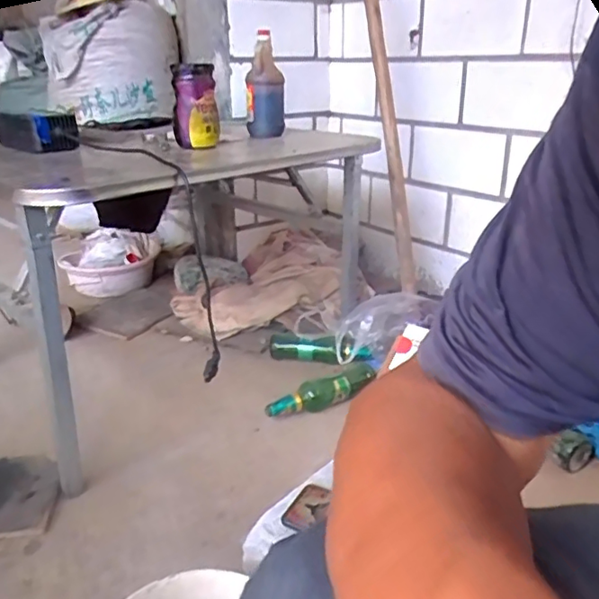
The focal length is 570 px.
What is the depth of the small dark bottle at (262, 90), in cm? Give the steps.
Endpoints: (264, 28), (264, 138)
Actual size ≈ 23.8 cm
Size in pixels = 138 - 28 = 110 px
Depth = focal length × actual size / size in pixels = 570 × 23.8 / 110 = 123.3 cm
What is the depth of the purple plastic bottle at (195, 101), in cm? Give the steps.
Endpoints: (193, 63), (197, 149)
Actual size ≈ 16.5 cm
Size in pixels = √((197 - 193)² + (149 - 63)²) = 86 px
Depth = focal length × actual size / size in pixels = 570 × 16.5 / 86 = 109.4 cm
